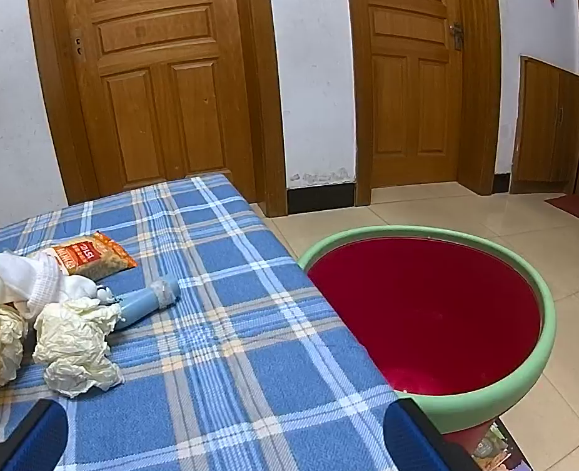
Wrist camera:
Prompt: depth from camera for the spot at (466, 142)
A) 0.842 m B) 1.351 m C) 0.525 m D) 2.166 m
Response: D

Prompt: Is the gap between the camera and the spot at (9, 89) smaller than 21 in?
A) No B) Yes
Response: A

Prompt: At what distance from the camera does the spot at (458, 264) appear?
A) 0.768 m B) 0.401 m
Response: B

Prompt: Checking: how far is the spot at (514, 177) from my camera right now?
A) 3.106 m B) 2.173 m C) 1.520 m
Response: B

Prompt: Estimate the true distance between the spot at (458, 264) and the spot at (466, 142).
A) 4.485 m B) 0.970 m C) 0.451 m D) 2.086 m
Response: D

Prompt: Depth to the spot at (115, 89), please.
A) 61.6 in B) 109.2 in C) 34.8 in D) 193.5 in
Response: A

